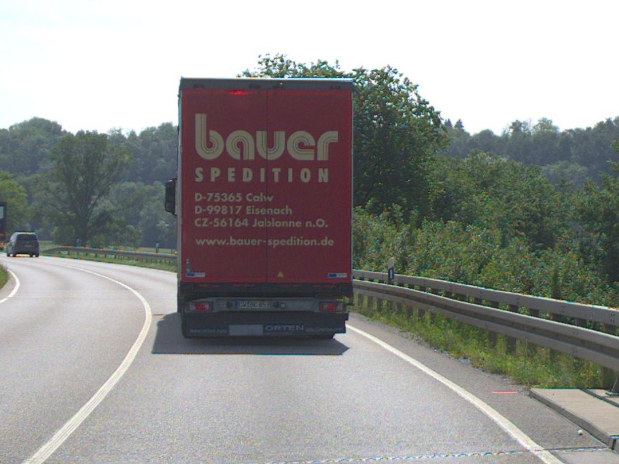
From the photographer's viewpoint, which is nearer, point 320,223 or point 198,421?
point 198,421

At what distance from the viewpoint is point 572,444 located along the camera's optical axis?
58.9 ft

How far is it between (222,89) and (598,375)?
10.7 m

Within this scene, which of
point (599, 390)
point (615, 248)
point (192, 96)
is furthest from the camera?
point (615, 248)

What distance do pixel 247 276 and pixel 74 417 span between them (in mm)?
13674

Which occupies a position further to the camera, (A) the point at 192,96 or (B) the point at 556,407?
(A) the point at 192,96

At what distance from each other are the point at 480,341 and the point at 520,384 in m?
8.75

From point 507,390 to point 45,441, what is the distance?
298 inches

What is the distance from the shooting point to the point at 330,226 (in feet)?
110

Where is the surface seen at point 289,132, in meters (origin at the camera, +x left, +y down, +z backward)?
(0.28, -1.42, -33.50)

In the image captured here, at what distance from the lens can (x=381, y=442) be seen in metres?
18.1

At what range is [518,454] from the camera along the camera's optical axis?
17.1m

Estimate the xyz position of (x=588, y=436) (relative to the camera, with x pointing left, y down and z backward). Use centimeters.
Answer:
(-224, 163, -1862)

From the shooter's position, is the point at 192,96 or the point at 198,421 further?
the point at 192,96

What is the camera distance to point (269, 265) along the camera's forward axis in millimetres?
33467

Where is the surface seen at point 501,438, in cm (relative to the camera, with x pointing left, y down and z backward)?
(-152, 162, -1835)

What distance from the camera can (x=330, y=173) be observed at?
110 ft

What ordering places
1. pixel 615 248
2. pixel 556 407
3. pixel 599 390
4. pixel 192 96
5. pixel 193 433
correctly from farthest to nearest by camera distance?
pixel 615 248, pixel 192 96, pixel 599 390, pixel 556 407, pixel 193 433

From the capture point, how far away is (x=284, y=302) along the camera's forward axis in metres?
33.7

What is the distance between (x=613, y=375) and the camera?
23638mm

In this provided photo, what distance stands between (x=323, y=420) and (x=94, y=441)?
2.57 meters

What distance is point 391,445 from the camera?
17.7 metres

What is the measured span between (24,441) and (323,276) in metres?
16.1
